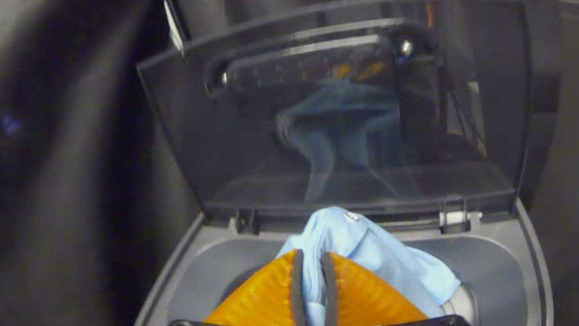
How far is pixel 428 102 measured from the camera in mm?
190

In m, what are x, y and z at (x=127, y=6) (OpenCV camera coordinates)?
(-0.238, -0.240, 0.301)

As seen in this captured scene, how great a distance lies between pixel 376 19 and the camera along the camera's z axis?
162 mm

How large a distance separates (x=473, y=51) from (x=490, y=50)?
13mm

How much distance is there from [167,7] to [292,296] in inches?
17.98

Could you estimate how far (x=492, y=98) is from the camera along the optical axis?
0.170 m

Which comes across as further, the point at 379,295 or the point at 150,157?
the point at 150,157

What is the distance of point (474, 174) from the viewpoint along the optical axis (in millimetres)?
212

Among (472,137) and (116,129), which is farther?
(116,129)

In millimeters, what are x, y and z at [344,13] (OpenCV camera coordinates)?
(35, -113, 165)

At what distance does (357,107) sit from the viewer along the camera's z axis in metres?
0.209

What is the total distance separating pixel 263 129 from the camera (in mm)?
242

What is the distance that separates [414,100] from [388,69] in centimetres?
3.4

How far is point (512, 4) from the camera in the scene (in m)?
0.121

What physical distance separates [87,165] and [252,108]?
0.267m

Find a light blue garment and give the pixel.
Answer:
[377,254]

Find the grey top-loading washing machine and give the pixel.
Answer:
(523, 292)

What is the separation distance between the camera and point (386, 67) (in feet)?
0.597

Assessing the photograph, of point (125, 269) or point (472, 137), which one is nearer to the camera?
point (472, 137)
